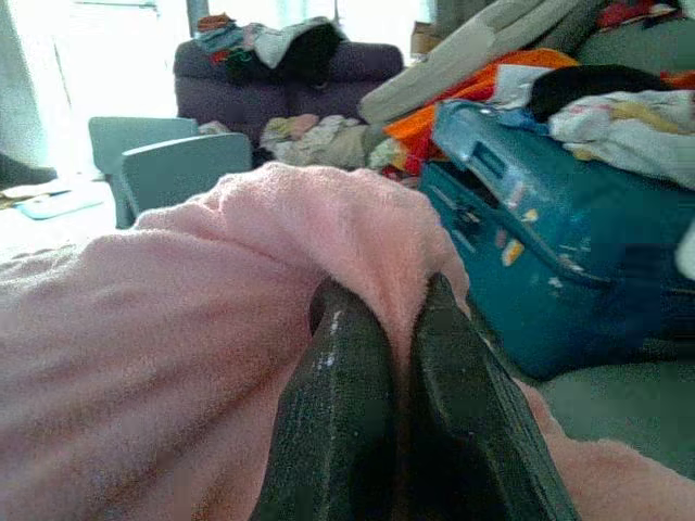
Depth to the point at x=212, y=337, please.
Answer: 99 mm
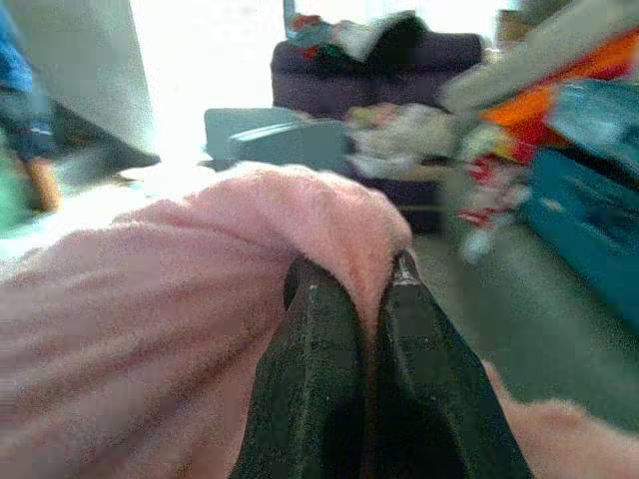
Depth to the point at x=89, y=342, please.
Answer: 90 mm
